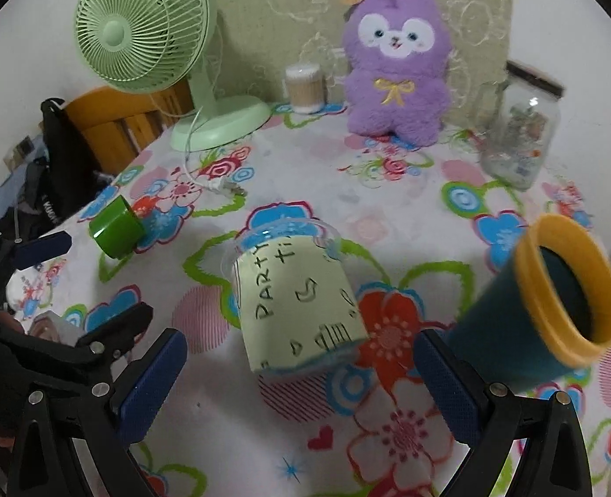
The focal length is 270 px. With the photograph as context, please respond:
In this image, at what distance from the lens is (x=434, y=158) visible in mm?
284

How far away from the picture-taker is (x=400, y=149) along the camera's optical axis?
0.30m

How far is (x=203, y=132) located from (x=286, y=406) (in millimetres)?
361

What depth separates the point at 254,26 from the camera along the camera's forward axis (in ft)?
1.06

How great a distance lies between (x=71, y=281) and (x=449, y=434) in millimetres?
384

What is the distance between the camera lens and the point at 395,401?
0.451 ft

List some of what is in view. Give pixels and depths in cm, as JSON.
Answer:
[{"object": "flowered tablecloth", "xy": [231, 432], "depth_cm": 13.4}]

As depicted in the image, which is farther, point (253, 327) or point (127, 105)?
point (127, 105)

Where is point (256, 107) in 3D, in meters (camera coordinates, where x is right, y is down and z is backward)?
(-0.076, -0.222, -0.378)

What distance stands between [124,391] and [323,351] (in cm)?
8.0

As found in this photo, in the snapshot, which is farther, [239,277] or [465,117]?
[465,117]

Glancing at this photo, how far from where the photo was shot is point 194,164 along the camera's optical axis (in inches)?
12.85

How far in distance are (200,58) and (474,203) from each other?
1.135 feet

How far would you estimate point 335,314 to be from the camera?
120 mm

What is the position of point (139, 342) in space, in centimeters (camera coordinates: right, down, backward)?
(-13.2, 7.4, -17.6)

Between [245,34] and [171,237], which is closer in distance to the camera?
[171,237]

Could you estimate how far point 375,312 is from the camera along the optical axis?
0.18 metres

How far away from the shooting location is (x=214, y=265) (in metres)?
0.22
